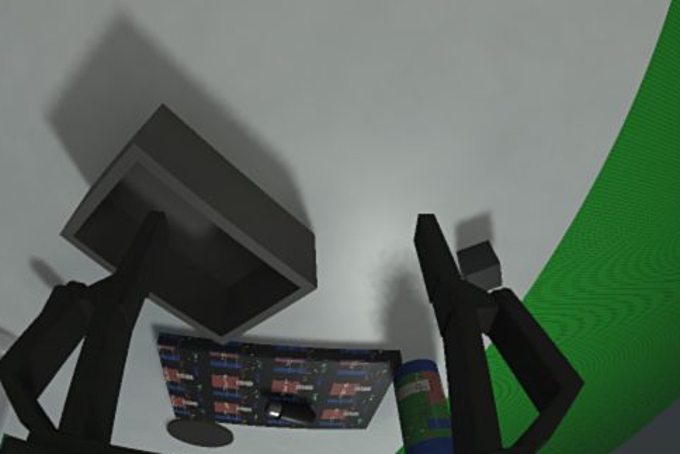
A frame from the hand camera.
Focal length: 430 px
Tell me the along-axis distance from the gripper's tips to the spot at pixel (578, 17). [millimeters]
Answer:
100
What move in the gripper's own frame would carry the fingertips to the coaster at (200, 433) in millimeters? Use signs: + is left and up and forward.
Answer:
[138, -420, 82]
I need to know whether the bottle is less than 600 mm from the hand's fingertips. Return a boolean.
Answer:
True
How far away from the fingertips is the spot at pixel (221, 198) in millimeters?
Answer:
72
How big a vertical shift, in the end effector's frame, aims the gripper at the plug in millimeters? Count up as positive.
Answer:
-291
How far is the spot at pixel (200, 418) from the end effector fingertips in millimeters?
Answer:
376
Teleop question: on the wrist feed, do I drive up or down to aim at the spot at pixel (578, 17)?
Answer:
up
